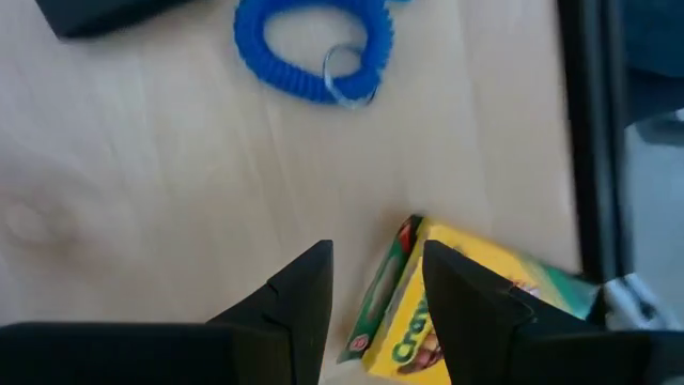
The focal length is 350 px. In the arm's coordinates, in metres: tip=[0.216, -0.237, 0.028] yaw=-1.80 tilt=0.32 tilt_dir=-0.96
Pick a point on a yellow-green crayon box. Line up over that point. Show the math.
Yellow-green crayon box: at (402, 356)
Where the gripper would land: (350, 231)
Offset right in the image ≈ 0.024 m
Offset up in the image ≈ -0.057 m
Image right, in the arm's axes = (cos(yaw), sin(yaw)) = (cos(-1.80), sin(-1.80)) = (-0.227, -0.974)
Image up, in the arm's axes = (-sin(yaw), cos(yaw)) = (0.974, -0.227)
Move = offset right * image right + offset up * image up = 0.024 * (-0.227, -0.974) + (-0.057) * (0.974, -0.227) = (-0.061, -0.010) m
Target = tip + move = (0.216, -0.237) + (-0.061, -0.010) = (0.155, -0.247) m
Length of the move = sqrt((-0.061)^2 + (-0.010)^2) = 0.062 m
Lined up already (within 0.02 m)? 0.062 >= 0.02, so no
